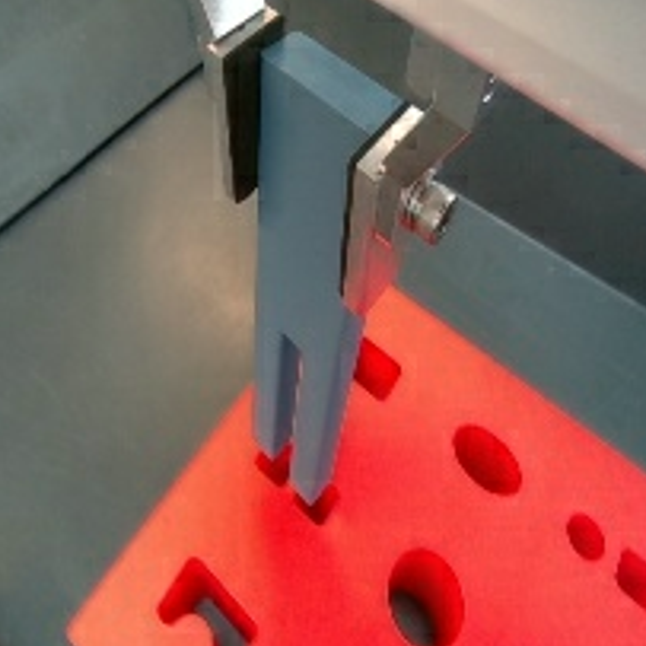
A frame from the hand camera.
### Can you see a red board?
yes

